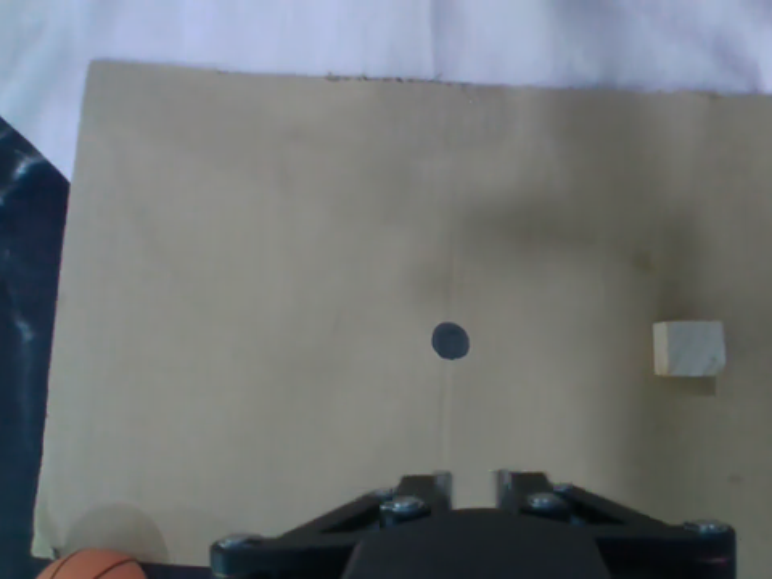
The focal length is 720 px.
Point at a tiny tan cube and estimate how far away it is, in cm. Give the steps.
Location: (687, 348)
Edges: (653, 349), (724, 349)
Size in the image = 724 - 653 = 71 px
Real size ≈ 3.8 cm
Distance from the camera = focal length · real size / size in the image = 720 · 3.8 / 71 = 38.5 cm
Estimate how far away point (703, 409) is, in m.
0.422
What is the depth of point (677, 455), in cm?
41.9
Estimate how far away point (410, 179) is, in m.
0.436
